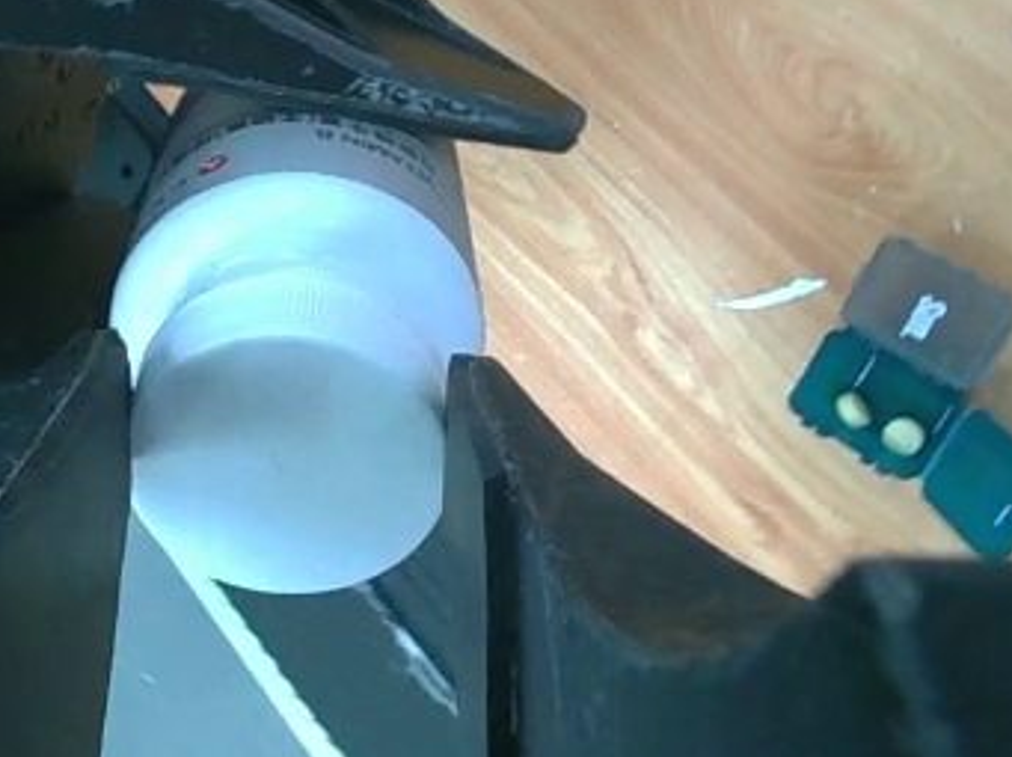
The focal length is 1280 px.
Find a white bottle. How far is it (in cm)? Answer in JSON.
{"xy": [295, 316], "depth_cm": 14.3}
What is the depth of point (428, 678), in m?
0.440
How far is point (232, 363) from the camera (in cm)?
14.2
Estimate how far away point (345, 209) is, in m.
0.158
